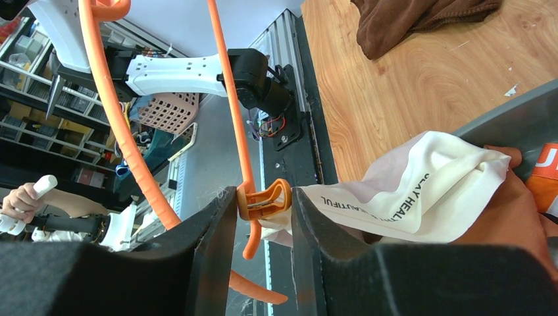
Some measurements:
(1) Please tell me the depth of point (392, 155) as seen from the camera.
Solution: 30.4 centimeters
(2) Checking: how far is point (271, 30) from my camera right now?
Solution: 75.6 centimeters
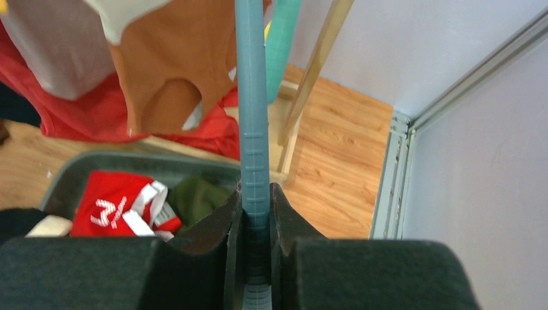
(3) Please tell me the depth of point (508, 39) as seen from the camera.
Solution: 49.8 centimeters
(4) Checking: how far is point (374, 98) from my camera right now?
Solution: 73.3 centimeters
